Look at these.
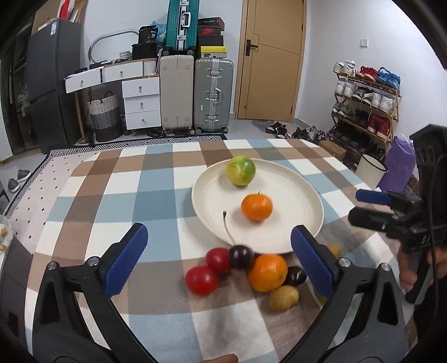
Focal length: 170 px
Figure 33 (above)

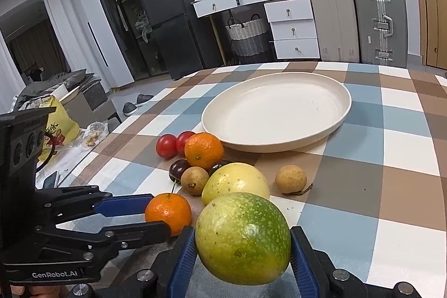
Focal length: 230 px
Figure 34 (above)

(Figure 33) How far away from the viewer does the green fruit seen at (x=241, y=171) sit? Roughly 33.8 cm from the viewpoint.
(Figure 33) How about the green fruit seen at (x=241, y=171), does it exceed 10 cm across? no
